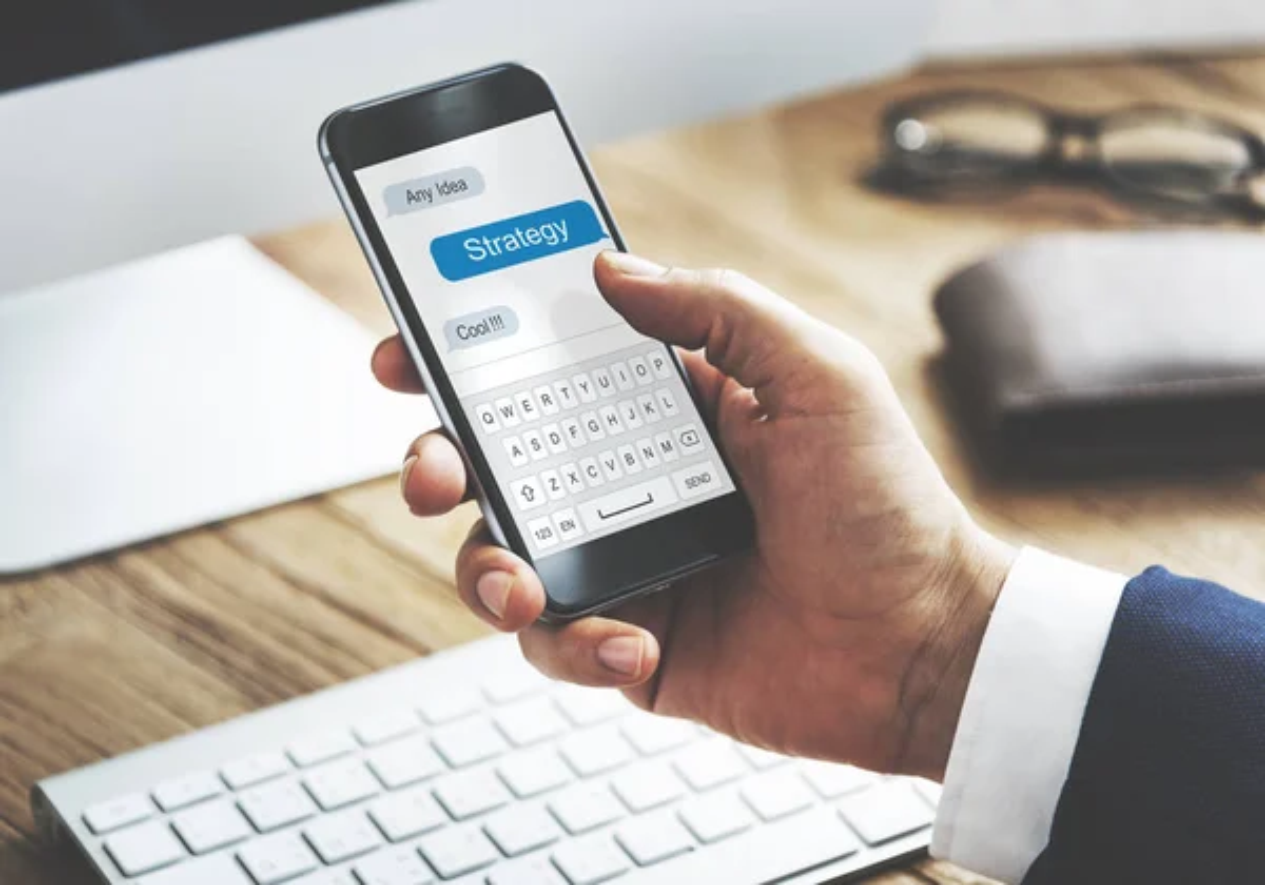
Camera distance of the glasses lens @ (970, 138)? In this image, the depth of the glasses lens @ (970, 138) is roughly 0.924 metres.
What's farther from the viewpoint: point (513, 542) or point (376, 403)? As for point (513, 542) and point (376, 403), the farther away is point (376, 403).
From where this photo was taken, how far away is the smartphone? From the viewpoint of this photo, the smartphone is 0.654 metres away.
What's the distance from my viewpoint to point (1093, 595)? The estimated depth of point (1093, 595) from the camera is 0.649 metres.
Give the 3D distance separating point (513, 542) and the glasses lens @ (970, 138). distance from point (513, 542) to the glasses lens @ (970, 138) is roughly 0.347 metres
How far is it from point (376, 403) over to the smartphone @ (534, 340)? Point (376, 403) and the smartphone @ (534, 340) are 0.120 metres apart.
